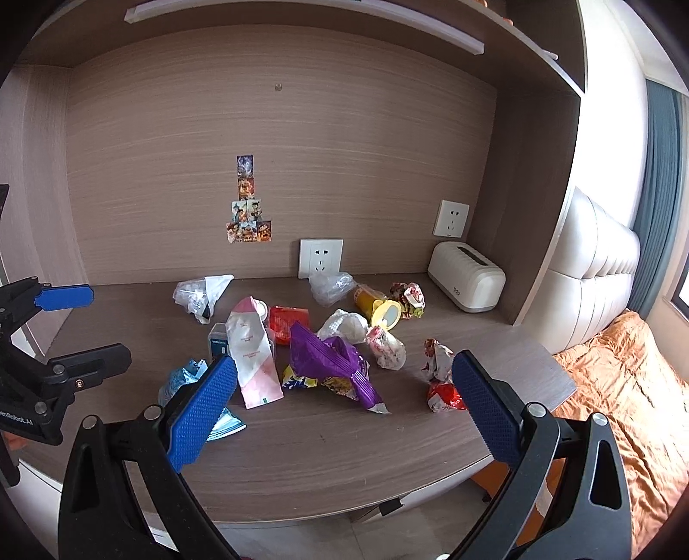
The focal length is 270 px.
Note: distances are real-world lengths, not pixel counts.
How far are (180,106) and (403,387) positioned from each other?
55.8 cm

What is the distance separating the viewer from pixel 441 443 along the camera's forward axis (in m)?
0.255

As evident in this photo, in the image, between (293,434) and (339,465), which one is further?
(293,434)

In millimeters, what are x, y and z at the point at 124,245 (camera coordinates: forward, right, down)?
(389, -438, -74)

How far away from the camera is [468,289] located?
1.569 feet

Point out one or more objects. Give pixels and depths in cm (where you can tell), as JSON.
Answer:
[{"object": "red-and-silver wrapper", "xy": [439, 374], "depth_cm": 28.6}, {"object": "yellow tube", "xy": [377, 306], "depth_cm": 39.8}, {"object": "blue wrapper", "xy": [185, 379]}, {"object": "pink-and-white pouch", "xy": [252, 357], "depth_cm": 28.1}, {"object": "purple bag", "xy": [331, 362], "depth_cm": 25.8}, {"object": "desk", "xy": [344, 452], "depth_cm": 24.2}]

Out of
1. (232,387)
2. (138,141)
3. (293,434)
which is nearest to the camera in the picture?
(232,387)

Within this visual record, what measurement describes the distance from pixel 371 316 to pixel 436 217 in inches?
11.83

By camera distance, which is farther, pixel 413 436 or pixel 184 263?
pixel 184 263

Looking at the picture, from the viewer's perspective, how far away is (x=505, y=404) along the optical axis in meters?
0.069

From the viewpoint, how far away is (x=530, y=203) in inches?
16.28

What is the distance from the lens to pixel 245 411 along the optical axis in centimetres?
26.7

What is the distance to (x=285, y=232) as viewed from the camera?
1.587 ft

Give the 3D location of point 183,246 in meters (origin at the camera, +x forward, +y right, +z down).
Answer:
(0.436, -0.306, -0.070)

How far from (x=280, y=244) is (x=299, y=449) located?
0.365 m

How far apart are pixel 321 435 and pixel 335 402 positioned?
50 mm

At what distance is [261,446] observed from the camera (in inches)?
9.19

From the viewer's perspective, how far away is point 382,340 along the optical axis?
13.61 inches
